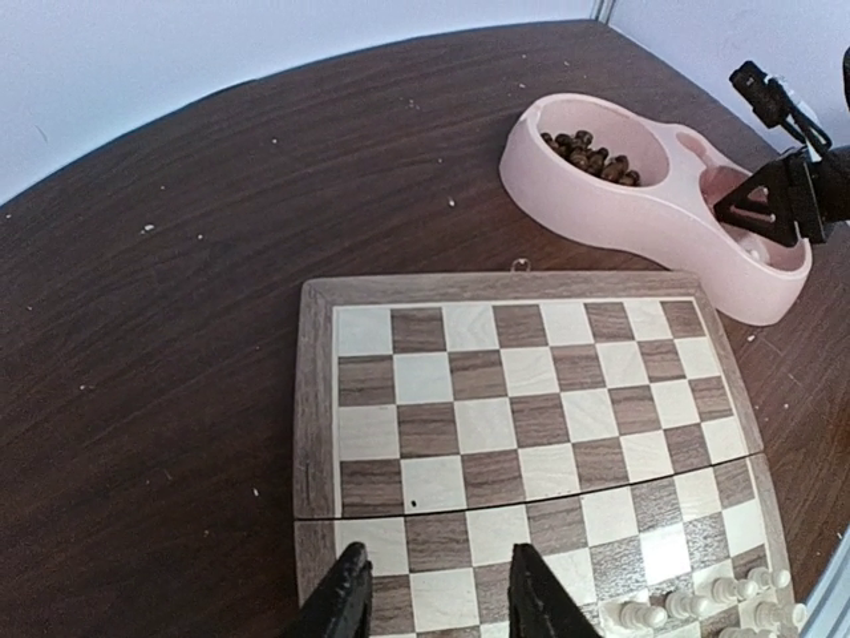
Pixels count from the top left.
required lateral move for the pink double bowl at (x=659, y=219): right
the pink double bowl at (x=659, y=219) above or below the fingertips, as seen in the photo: above
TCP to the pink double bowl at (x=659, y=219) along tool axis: 255 millimetres
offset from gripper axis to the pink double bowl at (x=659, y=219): right by 168 millimetres / up by 39 millimetres
